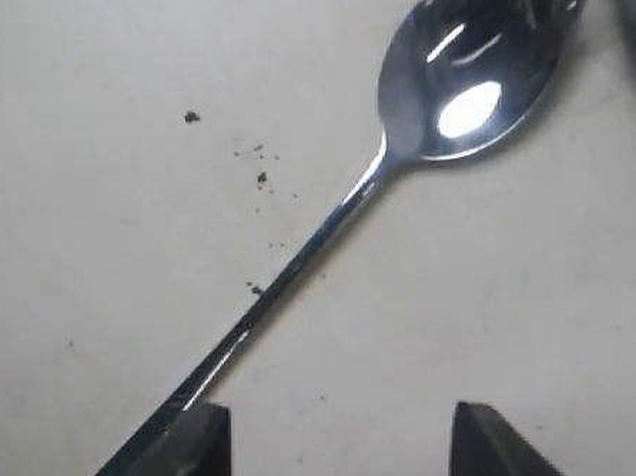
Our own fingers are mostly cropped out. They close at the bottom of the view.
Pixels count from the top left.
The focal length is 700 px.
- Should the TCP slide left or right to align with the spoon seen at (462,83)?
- right
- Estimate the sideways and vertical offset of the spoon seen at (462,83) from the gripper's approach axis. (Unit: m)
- 0.031 meters right, 0.053 meters up
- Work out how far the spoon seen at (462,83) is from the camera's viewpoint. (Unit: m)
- 0.178 meters
